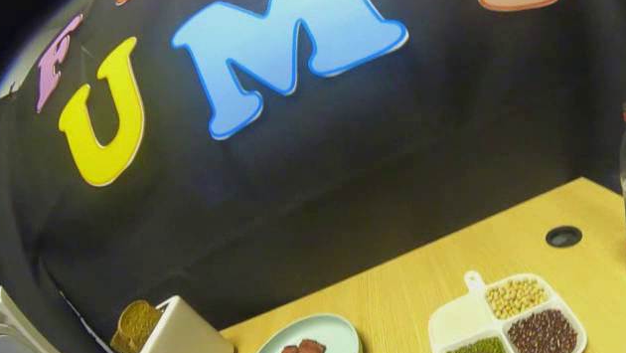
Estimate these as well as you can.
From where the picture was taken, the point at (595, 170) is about 14.9 inches away.
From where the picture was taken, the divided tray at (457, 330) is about 10.8 inches away.
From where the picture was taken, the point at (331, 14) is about 16.7 inches away.
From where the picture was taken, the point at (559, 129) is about 15.0 inches away.
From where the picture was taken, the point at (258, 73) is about 18.5 inches away.
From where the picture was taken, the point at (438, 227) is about 18.5 inches away.
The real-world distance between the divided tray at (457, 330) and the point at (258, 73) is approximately 18.9 inches.
